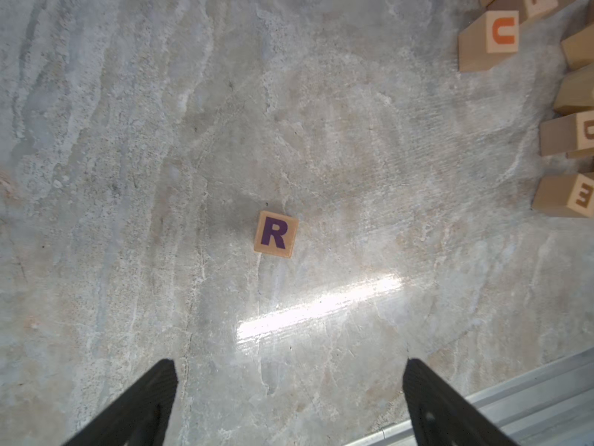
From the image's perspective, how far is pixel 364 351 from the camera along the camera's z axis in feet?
0.777

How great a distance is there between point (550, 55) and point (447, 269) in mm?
217

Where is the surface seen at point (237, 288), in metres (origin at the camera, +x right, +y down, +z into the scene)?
(-0.052, 0.054, 0.215)

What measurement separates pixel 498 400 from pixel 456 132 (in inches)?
10.43

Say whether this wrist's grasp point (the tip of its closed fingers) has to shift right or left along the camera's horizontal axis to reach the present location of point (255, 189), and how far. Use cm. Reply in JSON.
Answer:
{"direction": "left", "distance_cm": 3.4}

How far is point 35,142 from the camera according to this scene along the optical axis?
184mm

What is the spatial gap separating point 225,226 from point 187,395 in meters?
0.143

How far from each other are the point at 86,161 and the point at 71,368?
15.8cm

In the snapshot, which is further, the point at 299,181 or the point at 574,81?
the point at 574,81

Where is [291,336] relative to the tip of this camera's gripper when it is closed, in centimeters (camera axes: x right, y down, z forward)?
(-0.3, 4.5, 13.0)

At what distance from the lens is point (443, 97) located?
0.233m

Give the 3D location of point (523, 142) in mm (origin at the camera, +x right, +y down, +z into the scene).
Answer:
(222, -73, 250)

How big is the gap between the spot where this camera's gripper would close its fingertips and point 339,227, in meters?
0.146

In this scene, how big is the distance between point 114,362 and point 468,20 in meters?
0.418

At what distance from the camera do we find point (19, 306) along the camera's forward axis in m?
0.189

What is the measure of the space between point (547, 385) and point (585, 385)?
0.164 ft

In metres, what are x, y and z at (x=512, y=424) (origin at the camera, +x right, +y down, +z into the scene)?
(0.234, 0.203, 0.270)

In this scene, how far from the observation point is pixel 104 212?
194 mm

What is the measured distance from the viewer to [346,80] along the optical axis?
21.8 cm

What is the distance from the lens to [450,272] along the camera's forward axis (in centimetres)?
24.6

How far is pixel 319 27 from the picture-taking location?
21.2cm

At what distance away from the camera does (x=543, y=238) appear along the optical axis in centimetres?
26.1

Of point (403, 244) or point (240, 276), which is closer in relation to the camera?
point (240, 276)

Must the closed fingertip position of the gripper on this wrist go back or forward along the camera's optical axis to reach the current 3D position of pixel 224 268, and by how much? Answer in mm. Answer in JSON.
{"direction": "forward", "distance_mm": 117}
